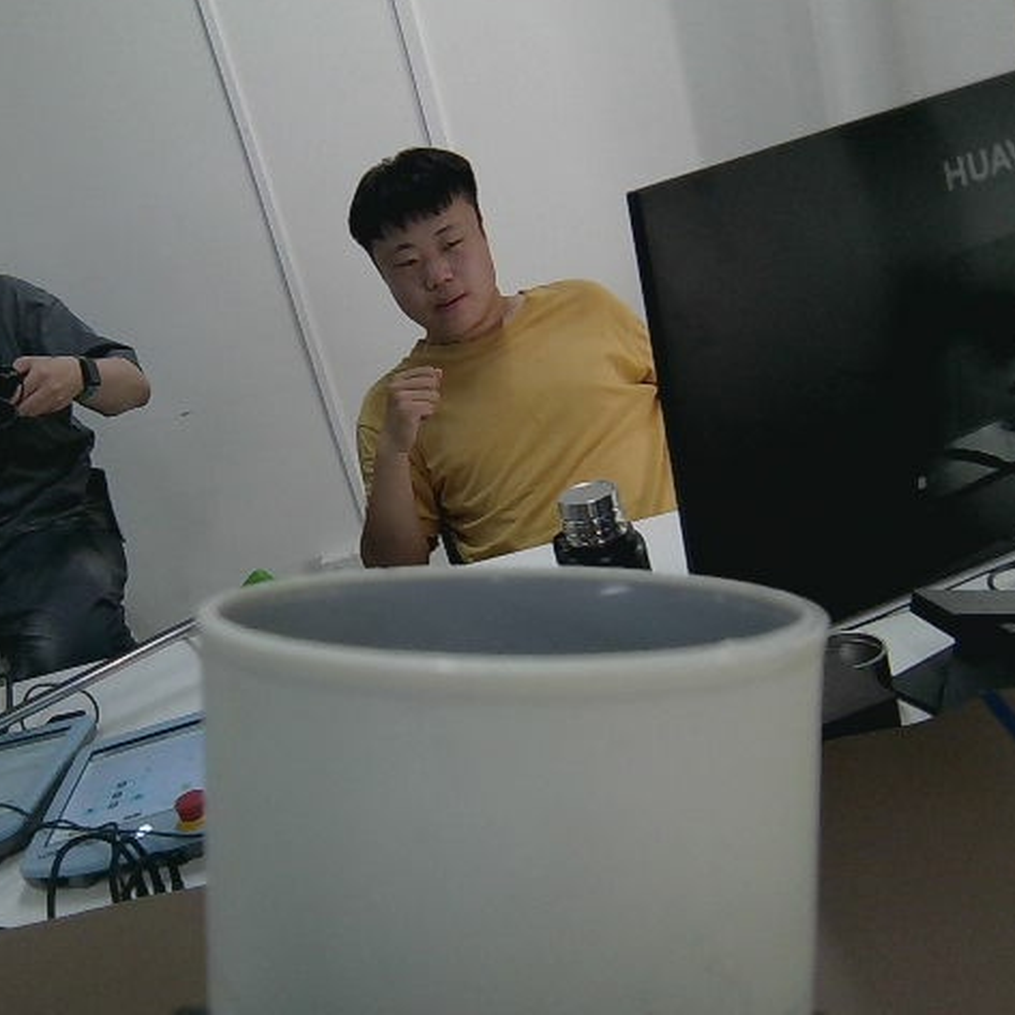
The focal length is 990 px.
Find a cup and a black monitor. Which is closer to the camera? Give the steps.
Cup: pixel (505, 790), depth ≈ 10.0 cm
Black monitor: pixel (852, 280), depth ≈ 61.0 cm
Comparison: 10.0 < 61.0
Answer: cup
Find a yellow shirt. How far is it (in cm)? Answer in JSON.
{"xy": [548, 408], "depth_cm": 147.0}
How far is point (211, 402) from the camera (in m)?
2.500
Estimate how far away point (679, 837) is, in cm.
10.3
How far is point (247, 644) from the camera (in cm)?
11.1
